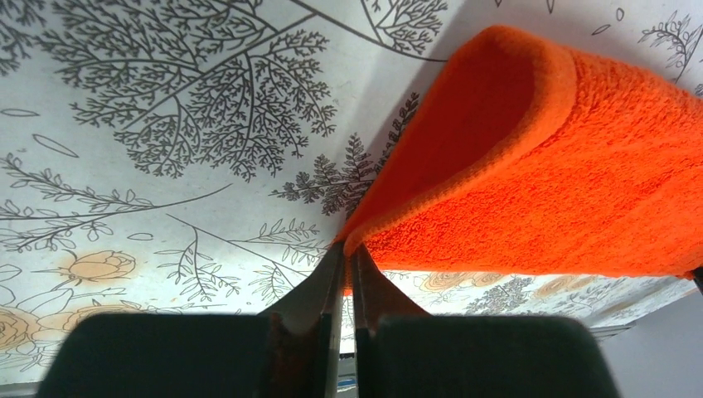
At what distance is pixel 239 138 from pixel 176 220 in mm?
38

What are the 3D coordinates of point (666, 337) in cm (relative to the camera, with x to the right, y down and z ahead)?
(58.3, 25.0, 65.6)

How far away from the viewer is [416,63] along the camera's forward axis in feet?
0.309

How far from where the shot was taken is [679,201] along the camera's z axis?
21.0 cm

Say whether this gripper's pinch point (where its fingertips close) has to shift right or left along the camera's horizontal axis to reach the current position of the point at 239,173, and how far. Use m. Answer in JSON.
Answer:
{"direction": "left", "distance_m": 0.031}

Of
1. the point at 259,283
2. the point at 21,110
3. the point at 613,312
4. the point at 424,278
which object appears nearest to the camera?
the point at 21,110

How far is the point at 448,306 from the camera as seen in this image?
26.0 cm

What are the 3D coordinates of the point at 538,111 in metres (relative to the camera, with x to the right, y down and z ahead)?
(0.049, -0.024, 0.093)

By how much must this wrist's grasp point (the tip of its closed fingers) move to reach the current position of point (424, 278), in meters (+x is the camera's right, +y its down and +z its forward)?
(0.044, 0.024, 0.056)

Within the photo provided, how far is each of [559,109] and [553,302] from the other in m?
0.315

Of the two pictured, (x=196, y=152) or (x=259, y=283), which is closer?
(x=196, y=152)

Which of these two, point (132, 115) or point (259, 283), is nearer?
point (132, 115)

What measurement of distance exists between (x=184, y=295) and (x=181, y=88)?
0.318 ft

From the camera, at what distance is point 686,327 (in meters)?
0.637

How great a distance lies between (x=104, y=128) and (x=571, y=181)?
6.74 inches

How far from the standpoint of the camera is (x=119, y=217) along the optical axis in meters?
0.105

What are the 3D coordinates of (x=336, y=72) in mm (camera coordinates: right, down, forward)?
(-4, -33, 89)

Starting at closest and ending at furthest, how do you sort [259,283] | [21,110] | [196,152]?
[21,110], [196,152], [259,283]

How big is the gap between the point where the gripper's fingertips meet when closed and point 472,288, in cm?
13.3

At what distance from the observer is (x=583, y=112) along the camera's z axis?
0.347ft

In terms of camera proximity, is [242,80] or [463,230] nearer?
[242,80]

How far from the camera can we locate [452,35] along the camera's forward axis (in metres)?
0.091

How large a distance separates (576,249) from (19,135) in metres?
0.261

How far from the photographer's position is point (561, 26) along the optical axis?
9.8 cm

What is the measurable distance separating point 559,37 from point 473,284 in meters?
0.174

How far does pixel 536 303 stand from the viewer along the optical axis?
13.10 inches

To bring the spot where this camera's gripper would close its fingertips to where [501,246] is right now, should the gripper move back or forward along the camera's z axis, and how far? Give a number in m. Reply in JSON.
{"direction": "forward", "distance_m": 0.039}
